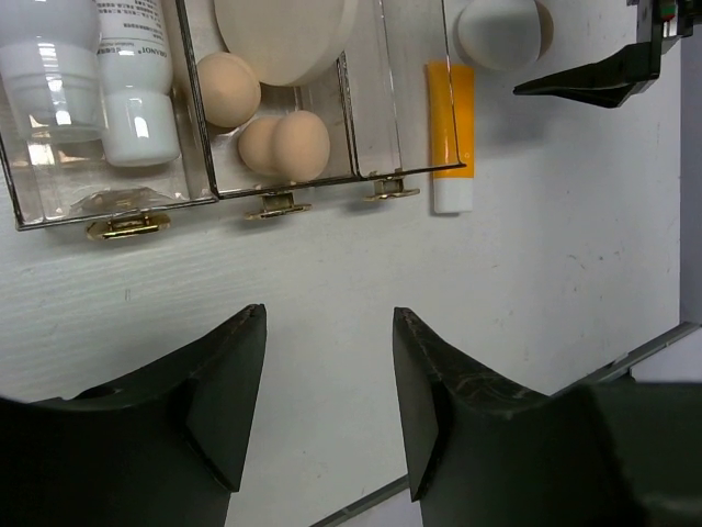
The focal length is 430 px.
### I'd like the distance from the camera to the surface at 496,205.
I'd estimate 38.5 centimetres.

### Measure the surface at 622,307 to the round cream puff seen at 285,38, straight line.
They're about 48.8 centimetres apart.

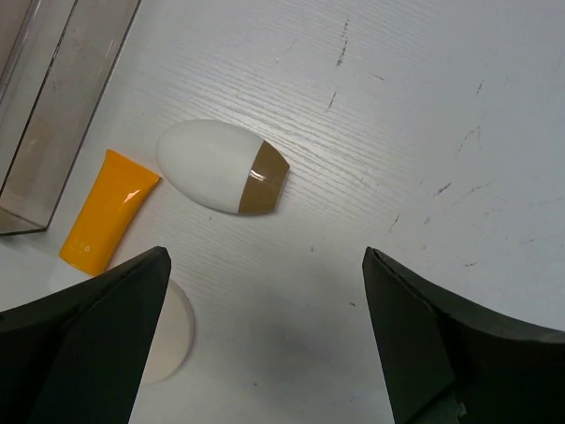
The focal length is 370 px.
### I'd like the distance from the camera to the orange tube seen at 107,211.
I'd estimate 27.1 centimetres.

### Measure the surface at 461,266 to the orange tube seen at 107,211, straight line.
They're about 26.8 centimetres apart.

